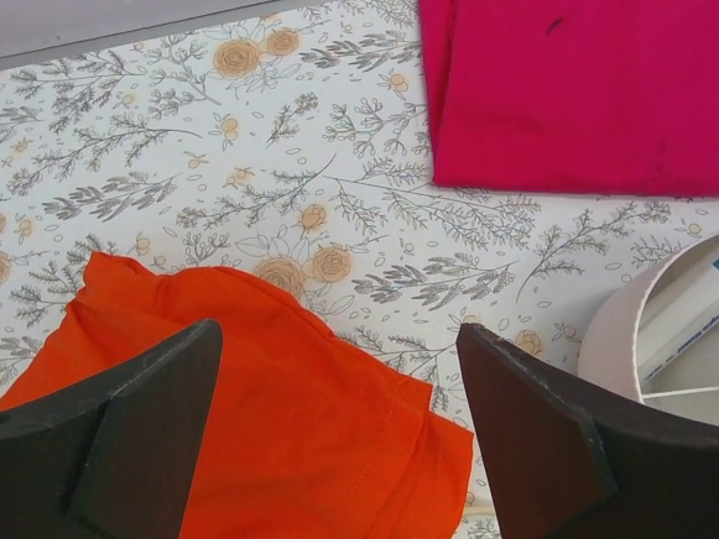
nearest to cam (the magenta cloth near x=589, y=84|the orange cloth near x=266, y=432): The orange cloth.
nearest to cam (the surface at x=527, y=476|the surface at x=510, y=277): The surface at x=527, y=476.
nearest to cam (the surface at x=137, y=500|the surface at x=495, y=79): The surface at x=137, y=500.
